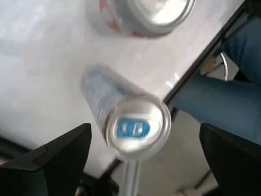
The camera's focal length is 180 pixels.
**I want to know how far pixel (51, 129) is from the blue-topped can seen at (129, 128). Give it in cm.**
about 15.6 cm

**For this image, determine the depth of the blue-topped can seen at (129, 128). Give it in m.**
about 0.124 m

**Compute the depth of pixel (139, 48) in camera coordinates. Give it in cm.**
about 24.8 cm

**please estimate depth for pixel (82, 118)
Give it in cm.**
about 24.8 cm

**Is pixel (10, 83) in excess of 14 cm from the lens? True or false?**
true

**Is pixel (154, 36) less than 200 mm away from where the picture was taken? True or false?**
true

